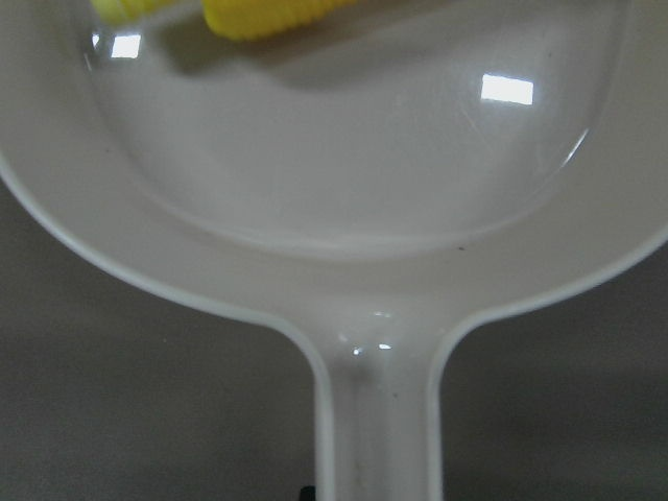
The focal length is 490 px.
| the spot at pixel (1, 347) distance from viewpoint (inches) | 7.8 |
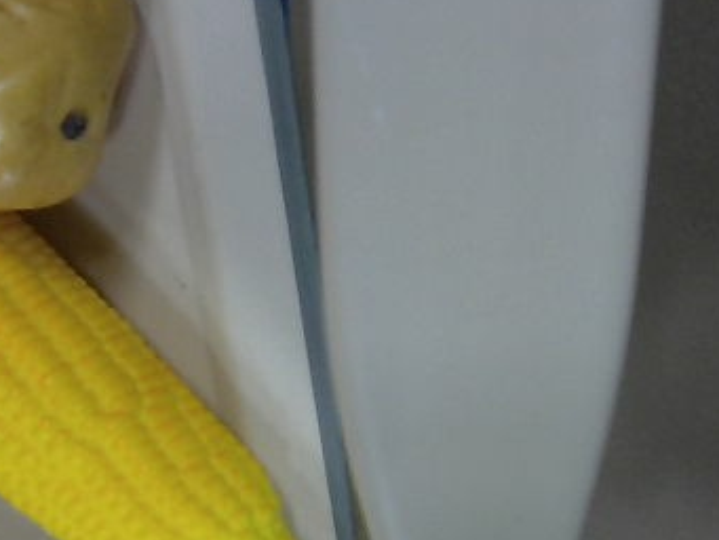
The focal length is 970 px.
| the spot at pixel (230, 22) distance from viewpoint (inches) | 7.9 |
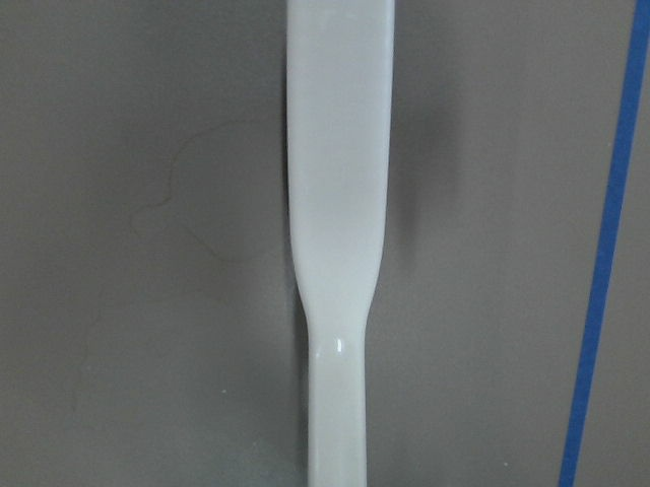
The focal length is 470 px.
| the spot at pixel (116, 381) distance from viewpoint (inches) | 9.9 |
